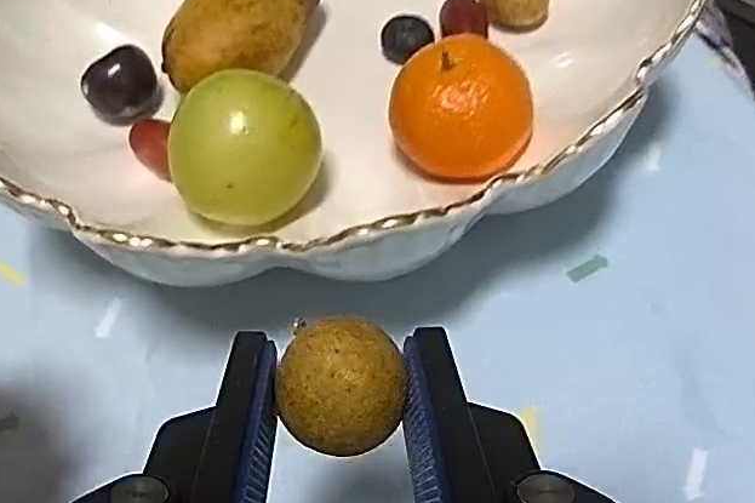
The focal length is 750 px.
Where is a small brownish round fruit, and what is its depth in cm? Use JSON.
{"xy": [342, 373], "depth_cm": 10.5}
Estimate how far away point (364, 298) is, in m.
0.228
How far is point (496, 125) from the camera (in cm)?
22.3
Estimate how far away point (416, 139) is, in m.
0.232
